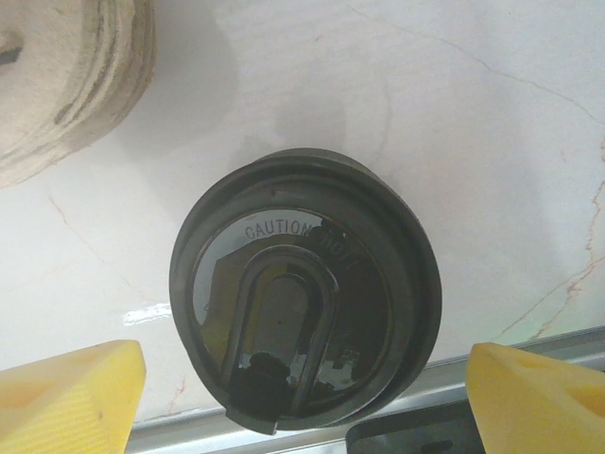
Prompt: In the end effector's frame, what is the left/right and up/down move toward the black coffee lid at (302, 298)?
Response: Go 0.001 meters to the left and 0.006 meters up.

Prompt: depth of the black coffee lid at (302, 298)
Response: It's about 0.107 meters away.

